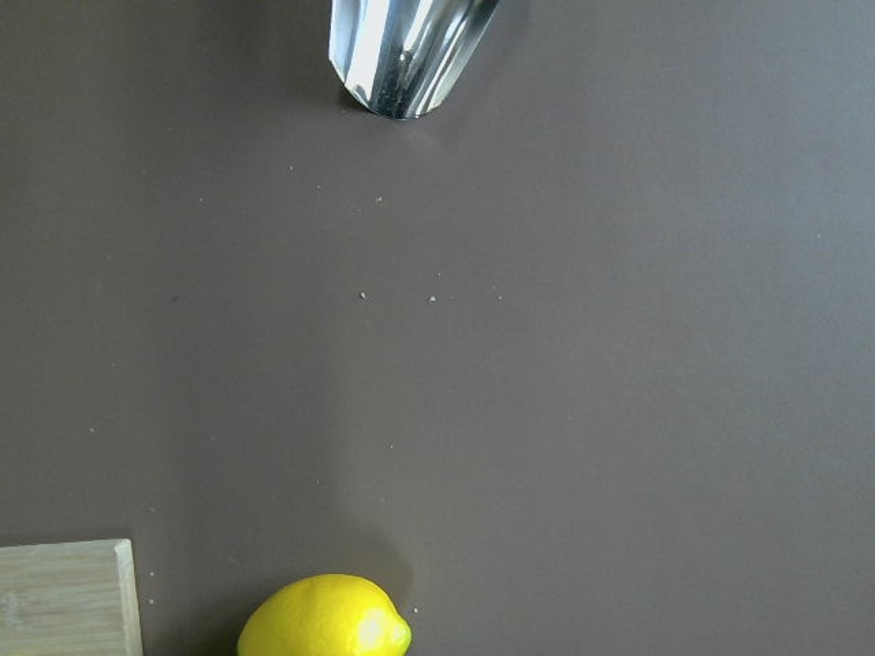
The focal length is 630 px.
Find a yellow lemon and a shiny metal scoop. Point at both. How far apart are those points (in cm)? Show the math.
Yellow lemon: at (330, 622), depth ≈ 31.5 cm
Shiny metal scoop: at (406, 56), depth ≈ 34.0 cm
Difference across the image ≈ 29.5 cm
Depth difference = 34.0 − 31.5 = 2.5 cm
Straight-line distance = √(difference across the image² + depth difference²) = √(29.5² + 2.5²) = 29.6 cm
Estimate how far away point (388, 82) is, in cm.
34.5
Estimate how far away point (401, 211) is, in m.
0.36
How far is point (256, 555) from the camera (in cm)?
36.3
